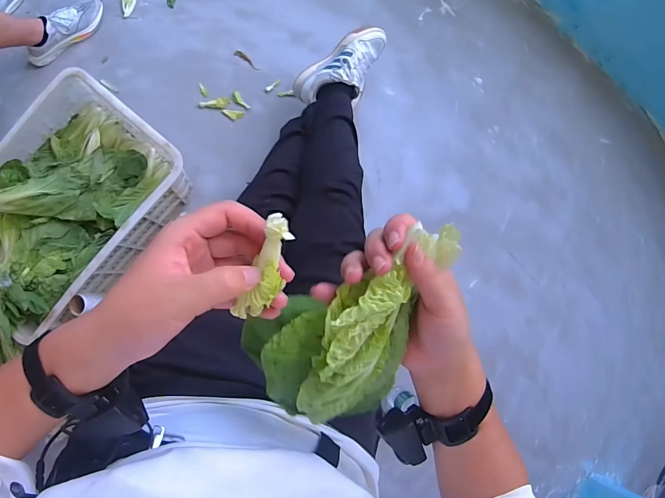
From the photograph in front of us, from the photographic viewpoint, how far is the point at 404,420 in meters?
0.36

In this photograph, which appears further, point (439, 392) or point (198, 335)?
point (198, 335)

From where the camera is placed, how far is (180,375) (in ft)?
1.53

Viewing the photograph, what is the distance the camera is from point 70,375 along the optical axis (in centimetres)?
24.2

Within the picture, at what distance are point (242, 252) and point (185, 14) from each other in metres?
1.08

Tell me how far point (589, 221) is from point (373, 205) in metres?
0.97

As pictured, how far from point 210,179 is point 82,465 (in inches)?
32.65

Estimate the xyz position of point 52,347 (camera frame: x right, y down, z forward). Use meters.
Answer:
(-0.192, 0.078, 0.236)

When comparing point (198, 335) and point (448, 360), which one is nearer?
point (448, 360)

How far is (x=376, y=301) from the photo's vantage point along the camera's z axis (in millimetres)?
281

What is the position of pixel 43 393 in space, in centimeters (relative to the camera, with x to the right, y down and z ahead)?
(-20.4, 11.8, 23.6)

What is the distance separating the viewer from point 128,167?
781mm

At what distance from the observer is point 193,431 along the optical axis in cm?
38.8

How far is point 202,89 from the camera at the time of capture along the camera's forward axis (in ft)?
3.39

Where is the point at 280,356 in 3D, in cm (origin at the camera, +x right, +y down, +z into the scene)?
(-4.0, 9.1, 33.6)

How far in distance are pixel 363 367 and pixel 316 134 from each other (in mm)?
663

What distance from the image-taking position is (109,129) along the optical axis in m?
0.81

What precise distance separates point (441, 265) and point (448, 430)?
0.16 m

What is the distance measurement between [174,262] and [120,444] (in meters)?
0.24

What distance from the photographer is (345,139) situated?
2.774ft
